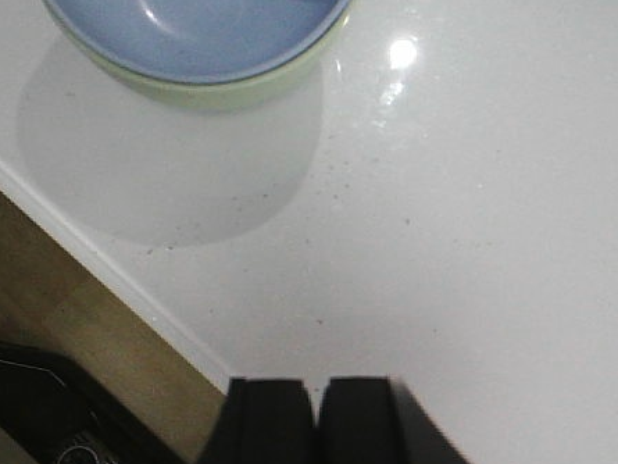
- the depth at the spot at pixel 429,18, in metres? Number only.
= 0.344
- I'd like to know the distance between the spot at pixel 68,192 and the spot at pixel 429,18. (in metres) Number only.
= 0.193
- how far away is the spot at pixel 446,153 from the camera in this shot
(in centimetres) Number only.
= 32.3
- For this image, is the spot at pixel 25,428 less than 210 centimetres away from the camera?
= yes
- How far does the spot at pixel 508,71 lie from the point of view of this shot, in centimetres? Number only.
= 33.8
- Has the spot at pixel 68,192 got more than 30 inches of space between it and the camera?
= no
